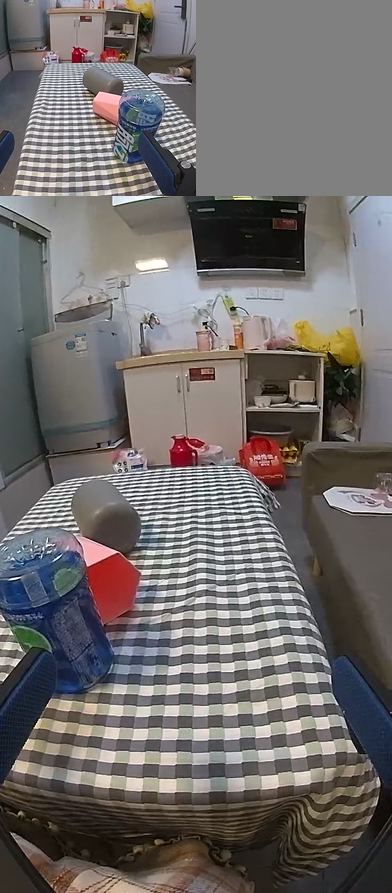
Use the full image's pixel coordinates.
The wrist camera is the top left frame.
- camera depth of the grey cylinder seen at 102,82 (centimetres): 37.8
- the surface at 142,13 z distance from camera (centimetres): 186.5
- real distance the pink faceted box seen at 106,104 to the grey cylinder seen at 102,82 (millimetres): 84
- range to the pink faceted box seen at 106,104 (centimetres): 31.3
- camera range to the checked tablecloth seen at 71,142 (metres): 0.273
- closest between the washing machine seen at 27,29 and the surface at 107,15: washing machine seen at 27,29
